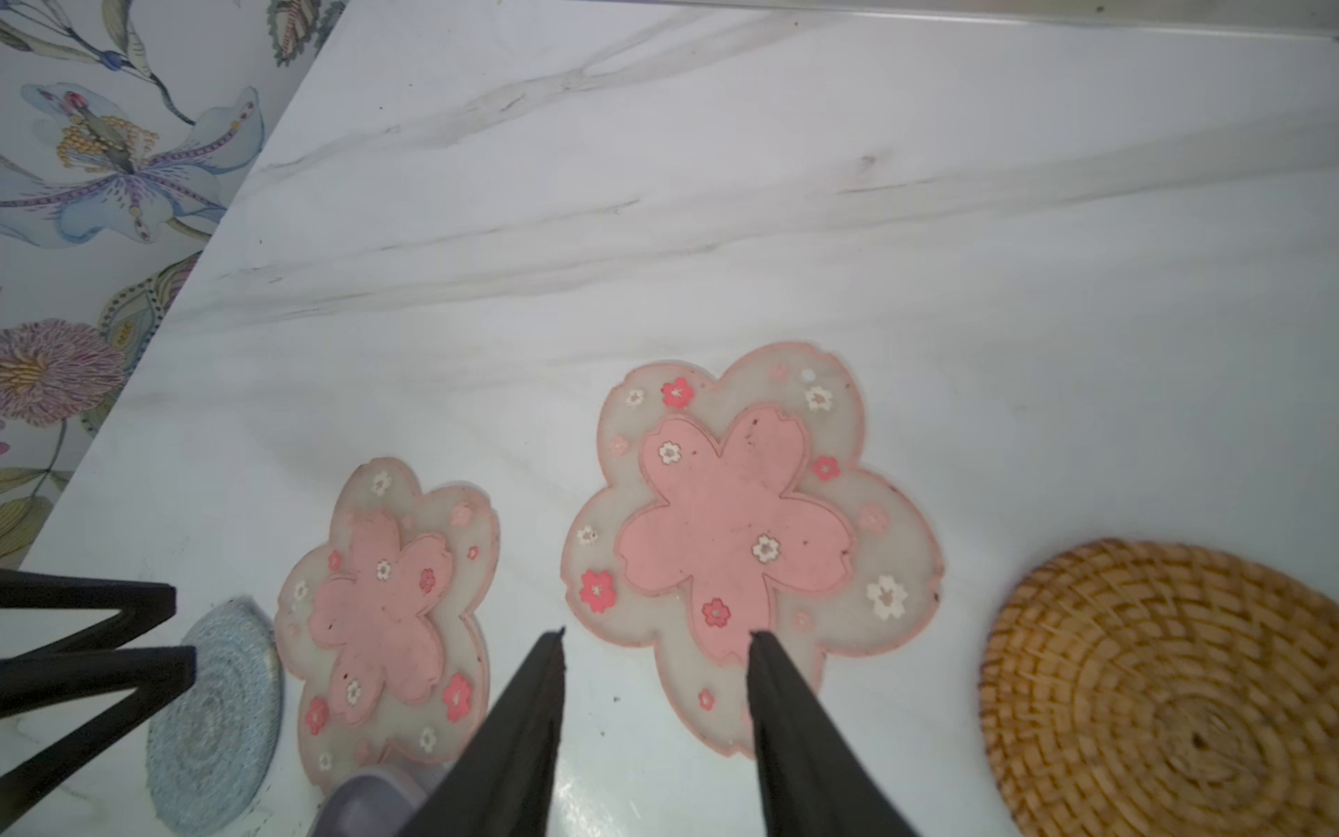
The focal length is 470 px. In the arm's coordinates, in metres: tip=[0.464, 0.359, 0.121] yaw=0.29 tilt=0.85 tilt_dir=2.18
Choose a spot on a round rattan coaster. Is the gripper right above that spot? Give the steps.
Round rattan coaster: pixel (1160, 667)
Where the gripper would land: (742, 623)
Gap right in the image ≈ 0.125 m
Gap up in the image ≈ -0.006 m
Image right, in the arm's axes = (cos(yaw), sin(yaw)) = (cos(0.29), sin(0.29)) = (0.958, 0.286)
Image up, in the arm's axes = (-sin(yaw), cos(yaw)) = (-0.286, 0.958)
Move = gap right · image right + gap up · image up = 0.125 · (0.958, 0.286) + (-0.006) · (-0.286, 0.958) = (0.121, 0.030) m
Goal = tip + move = (0.464, 0.359) + (0.121, 0.030) = (0.585, 0.389) m
Distance to move = √(0.121² + 0.030²) = 0.125 m
Lined up (within 0.02 m)? 0.125 ≥ 0.02, so no
